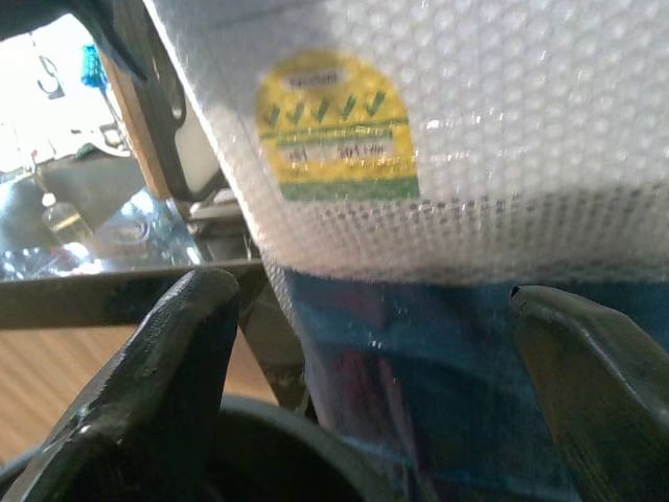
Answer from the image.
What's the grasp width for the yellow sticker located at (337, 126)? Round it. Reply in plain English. To fit around the yellow sticker located at (337, 126), the fingers should spread 8 cm.
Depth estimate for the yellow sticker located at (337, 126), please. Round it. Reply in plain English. From where the picture was taken, the yellow sticker located at (337, 126) is about 21 cm away.
